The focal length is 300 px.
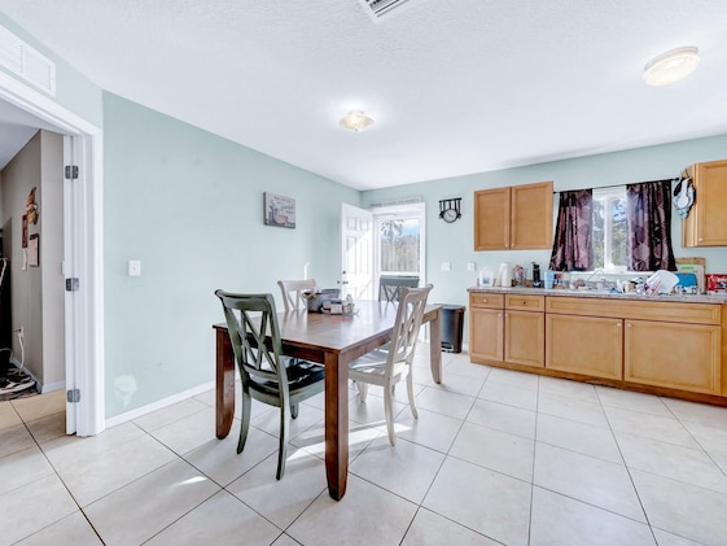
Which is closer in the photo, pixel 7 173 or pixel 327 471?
pixel 327 471

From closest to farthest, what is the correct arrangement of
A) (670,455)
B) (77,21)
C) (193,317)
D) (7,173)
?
(77,21) < (670,455) < (193,317) < (7,173)

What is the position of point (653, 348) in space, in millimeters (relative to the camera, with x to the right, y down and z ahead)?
(2548, 662, 2742)

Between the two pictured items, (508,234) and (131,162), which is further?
(508,234)

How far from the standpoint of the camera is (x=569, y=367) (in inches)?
121

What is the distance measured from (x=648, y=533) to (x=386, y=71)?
2738mm

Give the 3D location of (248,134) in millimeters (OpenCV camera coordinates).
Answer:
(-1118, -1339, 2897)

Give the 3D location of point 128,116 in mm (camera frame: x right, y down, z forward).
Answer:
(-1781, -1189, 2248)

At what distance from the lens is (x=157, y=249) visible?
2.44 meters

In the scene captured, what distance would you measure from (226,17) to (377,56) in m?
0.84

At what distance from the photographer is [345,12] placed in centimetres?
151

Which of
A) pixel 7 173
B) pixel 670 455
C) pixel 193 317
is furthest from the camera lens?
pixel 7 173

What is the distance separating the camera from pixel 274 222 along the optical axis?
349 cm

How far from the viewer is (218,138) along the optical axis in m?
2.90

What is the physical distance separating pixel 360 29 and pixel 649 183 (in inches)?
133

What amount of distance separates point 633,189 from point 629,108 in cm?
116

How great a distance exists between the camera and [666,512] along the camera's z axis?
4.83 feet

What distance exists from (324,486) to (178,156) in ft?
8.96

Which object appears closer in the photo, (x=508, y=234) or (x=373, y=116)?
(x=373, y=116)

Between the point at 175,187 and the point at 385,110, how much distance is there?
6.18ft

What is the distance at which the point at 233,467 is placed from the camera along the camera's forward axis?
5.69 ft

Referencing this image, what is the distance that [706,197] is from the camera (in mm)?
2776

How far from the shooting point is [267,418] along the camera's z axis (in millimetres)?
2317
